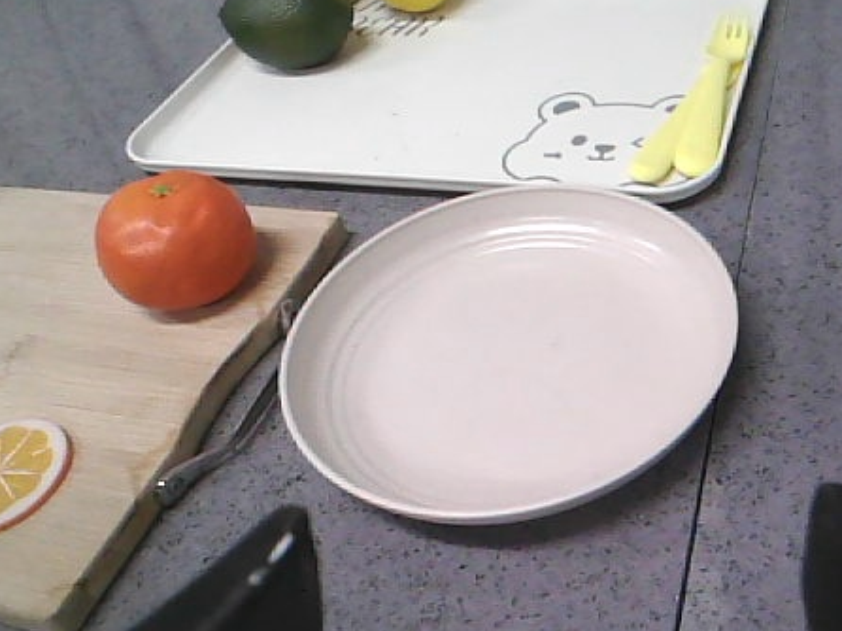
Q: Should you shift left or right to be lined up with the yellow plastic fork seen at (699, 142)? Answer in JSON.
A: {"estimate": "right"}
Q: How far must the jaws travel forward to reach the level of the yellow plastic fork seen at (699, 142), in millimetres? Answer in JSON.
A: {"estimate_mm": 404}
